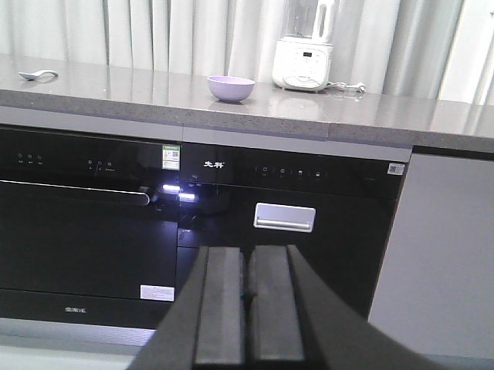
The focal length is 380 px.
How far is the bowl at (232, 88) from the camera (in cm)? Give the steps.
Physical size ≈ 11.4 cm
Edge pixels: (209, 87), (251, 90)
Size in the image = √((251 - 209)² + (90 - 87)²) = 42 px
Distance = focal length × physical size / size in the image = 380 × 11.4 / 42 = 103.1 cm
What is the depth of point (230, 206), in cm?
104.8
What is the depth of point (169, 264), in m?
1.111
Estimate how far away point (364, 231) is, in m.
1.071
